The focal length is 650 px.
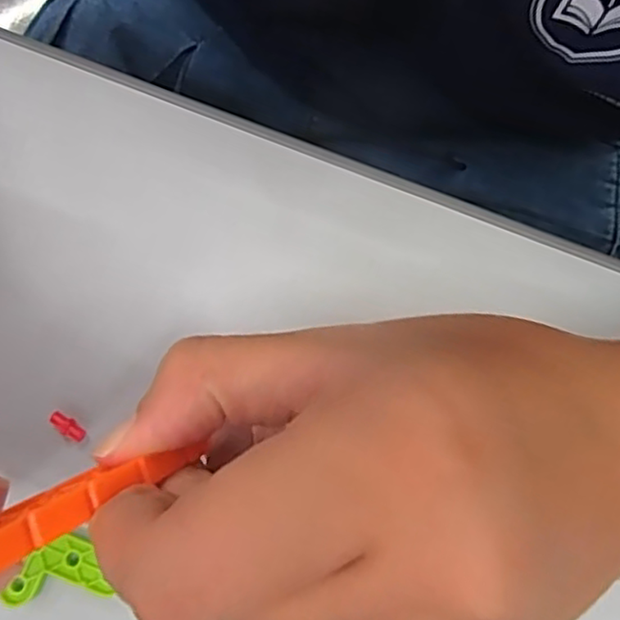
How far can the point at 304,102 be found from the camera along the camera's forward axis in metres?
0.377

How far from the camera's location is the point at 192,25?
0.399 m

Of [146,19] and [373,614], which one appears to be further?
[146,19]

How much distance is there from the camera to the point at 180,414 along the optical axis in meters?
0.132

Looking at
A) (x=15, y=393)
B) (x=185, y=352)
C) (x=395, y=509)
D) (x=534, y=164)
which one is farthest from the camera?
(x=534, y=164)

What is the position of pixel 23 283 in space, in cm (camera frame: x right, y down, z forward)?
(-10.1, -0.9, 22.8)

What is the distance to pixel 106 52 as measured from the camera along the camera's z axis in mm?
397

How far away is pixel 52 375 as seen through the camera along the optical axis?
0.719 feet

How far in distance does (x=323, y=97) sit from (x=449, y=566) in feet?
1.033

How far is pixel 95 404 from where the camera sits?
0.217 metres

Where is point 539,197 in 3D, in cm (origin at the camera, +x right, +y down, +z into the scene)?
(13.3, -6.6, 37.3)

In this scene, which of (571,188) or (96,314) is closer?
(96,314)

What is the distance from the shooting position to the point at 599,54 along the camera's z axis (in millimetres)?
211

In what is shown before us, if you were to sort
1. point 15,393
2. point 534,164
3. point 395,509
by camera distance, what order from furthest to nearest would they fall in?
1. point 534,164
2. point 15,393
3. point 395,509

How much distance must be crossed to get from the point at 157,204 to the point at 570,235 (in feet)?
0.848

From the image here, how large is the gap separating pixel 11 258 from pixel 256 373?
0.451ft

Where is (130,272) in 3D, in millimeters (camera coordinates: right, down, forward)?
(-63, -14, 228)

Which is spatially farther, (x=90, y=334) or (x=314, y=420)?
(x=90, y=334)

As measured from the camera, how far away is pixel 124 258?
229 millimetres

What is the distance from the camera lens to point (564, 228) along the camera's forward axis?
38.1 cm

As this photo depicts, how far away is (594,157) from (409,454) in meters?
0.348

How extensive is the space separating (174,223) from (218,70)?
0.203 meters

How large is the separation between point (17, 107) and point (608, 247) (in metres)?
0.330
